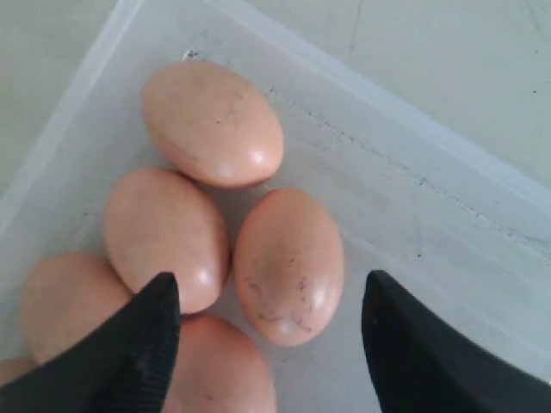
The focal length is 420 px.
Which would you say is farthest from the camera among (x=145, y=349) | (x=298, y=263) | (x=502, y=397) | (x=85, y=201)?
(x=85, y=201)

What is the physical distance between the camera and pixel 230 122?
5.85 inches

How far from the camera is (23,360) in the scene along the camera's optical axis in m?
0.17

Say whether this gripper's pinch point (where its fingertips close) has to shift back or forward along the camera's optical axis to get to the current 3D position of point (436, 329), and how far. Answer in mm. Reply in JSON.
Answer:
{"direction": "back", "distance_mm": 30}

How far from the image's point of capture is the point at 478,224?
0.635 feet

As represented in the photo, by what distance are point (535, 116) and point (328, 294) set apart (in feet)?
0.43

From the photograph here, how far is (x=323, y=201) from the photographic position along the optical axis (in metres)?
0.19

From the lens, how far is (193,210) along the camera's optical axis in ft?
0.51

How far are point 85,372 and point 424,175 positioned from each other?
161 mm

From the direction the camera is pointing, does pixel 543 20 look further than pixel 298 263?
Yes

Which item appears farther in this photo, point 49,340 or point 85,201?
point 85,201

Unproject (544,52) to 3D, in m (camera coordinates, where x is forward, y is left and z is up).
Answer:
(0.194, -0.123, 0.062)

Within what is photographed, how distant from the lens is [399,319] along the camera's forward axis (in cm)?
9.5

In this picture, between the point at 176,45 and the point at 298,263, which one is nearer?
the point at 298,263

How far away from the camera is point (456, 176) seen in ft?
0.63

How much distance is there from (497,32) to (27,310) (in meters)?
0.23

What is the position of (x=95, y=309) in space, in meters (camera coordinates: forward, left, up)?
(0.151, 0.063, -0.043)

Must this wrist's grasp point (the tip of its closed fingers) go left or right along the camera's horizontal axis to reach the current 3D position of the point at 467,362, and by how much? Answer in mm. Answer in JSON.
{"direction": "right", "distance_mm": 35}

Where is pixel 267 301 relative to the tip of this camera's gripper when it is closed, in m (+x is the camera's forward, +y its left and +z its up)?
(0.027, 0.002, -0.007)

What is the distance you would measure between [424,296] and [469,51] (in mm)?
113

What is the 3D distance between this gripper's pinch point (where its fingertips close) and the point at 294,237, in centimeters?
3.2

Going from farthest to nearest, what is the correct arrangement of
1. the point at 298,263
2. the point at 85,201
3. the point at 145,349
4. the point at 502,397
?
the point at 85,201, the point at 298,263, the point at 145,349, the point at 502,397

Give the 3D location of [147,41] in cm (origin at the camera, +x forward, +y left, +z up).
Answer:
(18.9, 5.6, 6.5)

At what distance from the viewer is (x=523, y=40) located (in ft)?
0.64

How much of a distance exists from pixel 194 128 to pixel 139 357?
3.31 inches

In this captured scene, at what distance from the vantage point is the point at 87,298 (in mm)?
152

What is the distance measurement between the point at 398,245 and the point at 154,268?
10.7 centimetres
